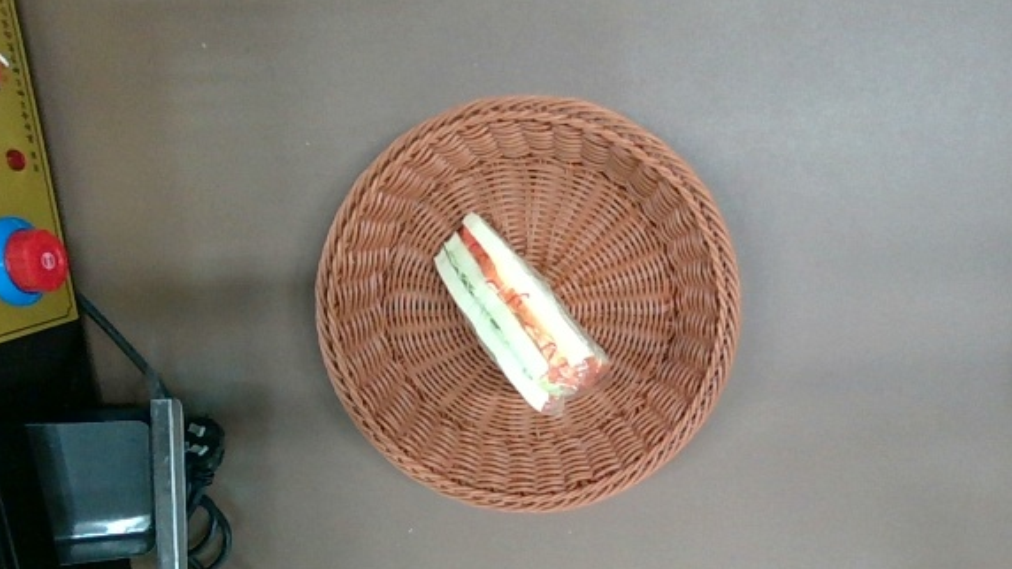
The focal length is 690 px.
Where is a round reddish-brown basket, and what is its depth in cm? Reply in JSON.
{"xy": [365, 368], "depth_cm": 50.4}
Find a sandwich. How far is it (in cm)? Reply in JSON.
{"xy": [517, 317], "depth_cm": 42.7}
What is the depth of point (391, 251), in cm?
50.4
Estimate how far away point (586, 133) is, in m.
0.451
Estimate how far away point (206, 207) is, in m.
0.513
